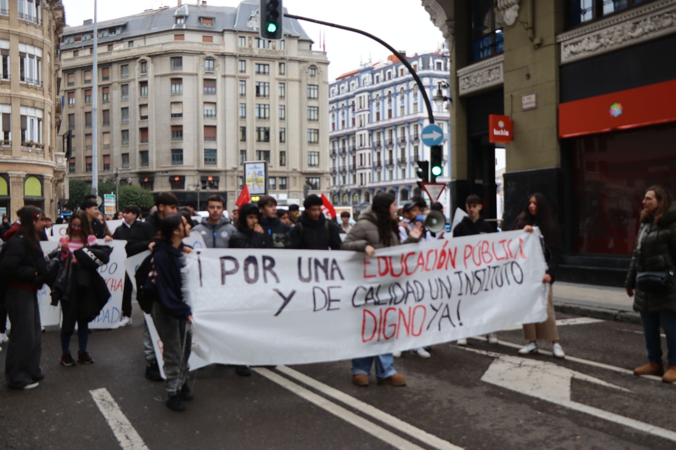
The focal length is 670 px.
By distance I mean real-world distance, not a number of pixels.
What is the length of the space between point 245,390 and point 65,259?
2.86 meters

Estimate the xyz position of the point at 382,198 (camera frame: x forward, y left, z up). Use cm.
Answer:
(641, -43, 25)

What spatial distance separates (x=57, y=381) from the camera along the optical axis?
698 centimetres

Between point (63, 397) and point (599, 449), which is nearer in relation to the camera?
point (599, 449)

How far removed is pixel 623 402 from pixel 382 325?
2.22 metres

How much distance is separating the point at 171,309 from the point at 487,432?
2.70 metres

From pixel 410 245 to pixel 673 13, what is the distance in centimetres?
919

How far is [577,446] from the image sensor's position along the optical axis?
473 cm

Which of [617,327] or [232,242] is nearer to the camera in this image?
[232,242]

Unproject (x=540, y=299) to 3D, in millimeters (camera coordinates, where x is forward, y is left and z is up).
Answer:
(7594, -2284, -836)

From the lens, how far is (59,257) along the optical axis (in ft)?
25.6

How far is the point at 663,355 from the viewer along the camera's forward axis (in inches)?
309

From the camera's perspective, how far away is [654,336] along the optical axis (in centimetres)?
678

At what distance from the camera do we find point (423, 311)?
6.77 meters

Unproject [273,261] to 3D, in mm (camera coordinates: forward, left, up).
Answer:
(6215, 596, -333)

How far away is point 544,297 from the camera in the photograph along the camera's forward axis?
761cm

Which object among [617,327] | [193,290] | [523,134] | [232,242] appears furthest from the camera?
[523,134]

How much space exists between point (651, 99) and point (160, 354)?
429 inches

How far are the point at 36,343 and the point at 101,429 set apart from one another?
202cm

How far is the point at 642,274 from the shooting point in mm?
6656

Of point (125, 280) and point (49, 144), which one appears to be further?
point (49, 144)

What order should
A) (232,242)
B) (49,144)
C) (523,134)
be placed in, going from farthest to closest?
(49,144) → (523,134) → (232,242)

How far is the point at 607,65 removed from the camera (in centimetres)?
1426
